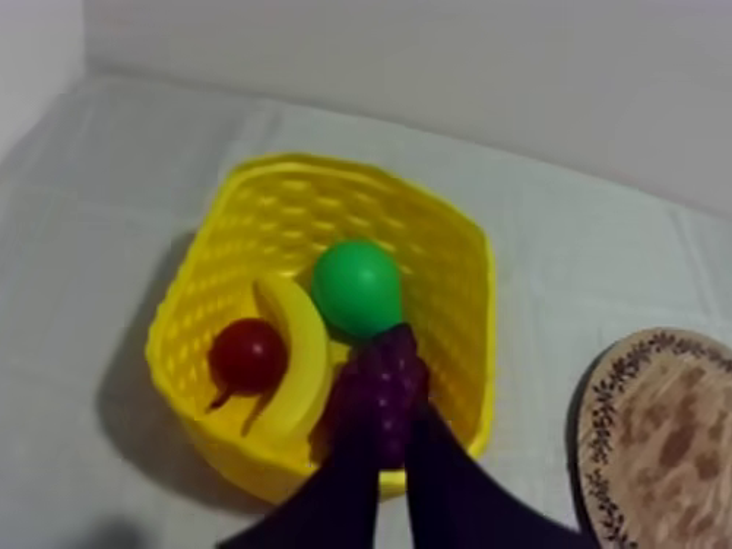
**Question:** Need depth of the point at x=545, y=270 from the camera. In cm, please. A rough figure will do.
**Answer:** 52 centimetres

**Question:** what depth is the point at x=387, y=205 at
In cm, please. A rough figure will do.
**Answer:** 40 centimetres

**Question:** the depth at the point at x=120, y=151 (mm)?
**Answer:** 510 millimetres

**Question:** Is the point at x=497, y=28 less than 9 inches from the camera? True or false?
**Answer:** false

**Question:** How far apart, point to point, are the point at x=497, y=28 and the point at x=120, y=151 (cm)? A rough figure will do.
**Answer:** 40 centimetres

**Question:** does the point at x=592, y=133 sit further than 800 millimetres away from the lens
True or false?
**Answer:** false

